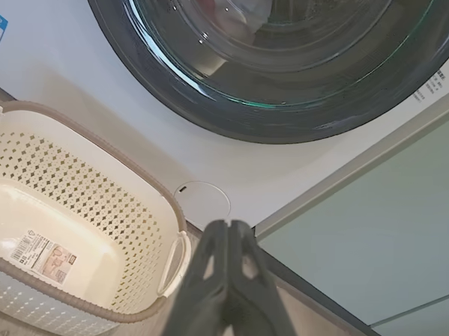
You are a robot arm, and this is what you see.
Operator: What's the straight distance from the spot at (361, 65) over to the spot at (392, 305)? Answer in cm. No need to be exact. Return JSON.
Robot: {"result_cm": 62}
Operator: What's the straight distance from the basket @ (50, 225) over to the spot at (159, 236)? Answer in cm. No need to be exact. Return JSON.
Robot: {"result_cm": 17}
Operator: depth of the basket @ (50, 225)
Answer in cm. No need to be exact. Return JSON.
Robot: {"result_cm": 57}
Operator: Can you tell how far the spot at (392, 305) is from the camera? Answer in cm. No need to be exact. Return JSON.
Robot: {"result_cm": 84}
